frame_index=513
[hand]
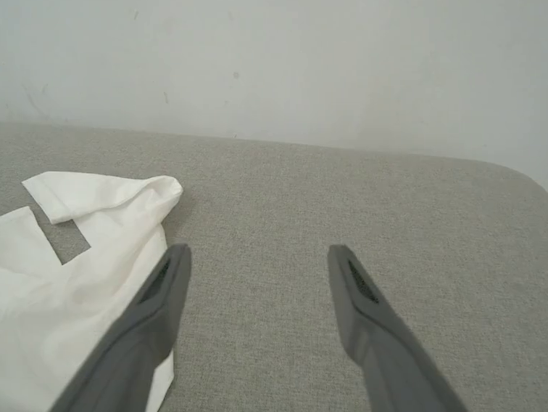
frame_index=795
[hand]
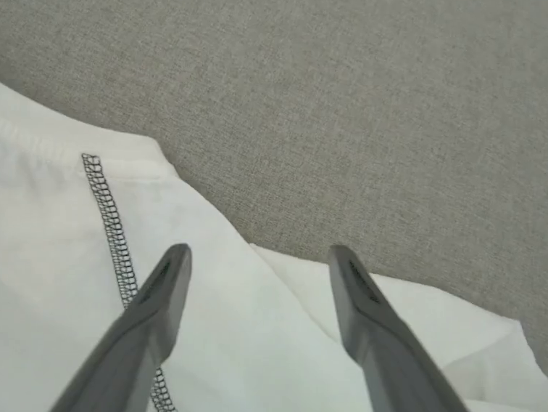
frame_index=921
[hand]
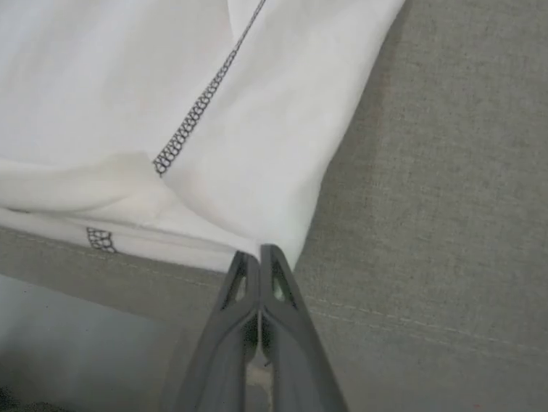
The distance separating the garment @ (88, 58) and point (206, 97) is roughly 68 millimeters.
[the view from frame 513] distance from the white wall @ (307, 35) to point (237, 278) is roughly 405 millimeters
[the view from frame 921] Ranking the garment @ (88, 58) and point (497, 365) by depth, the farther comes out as the garment @ (88, 58).
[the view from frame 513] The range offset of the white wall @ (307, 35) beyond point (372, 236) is 187 millimeters.
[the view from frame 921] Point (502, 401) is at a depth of 145 millimeters.
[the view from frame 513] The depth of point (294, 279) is 299 millimeters.
